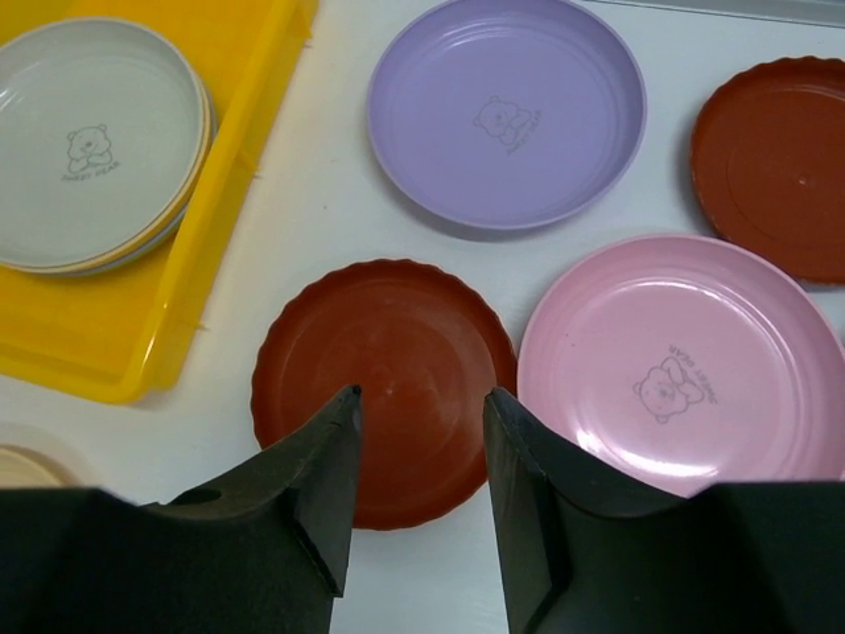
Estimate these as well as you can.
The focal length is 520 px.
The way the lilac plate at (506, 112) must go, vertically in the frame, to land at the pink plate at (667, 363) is down.
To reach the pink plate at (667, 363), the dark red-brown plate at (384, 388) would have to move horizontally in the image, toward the right.
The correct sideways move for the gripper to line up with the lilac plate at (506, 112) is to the right.
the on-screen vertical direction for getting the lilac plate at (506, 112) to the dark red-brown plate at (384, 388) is down
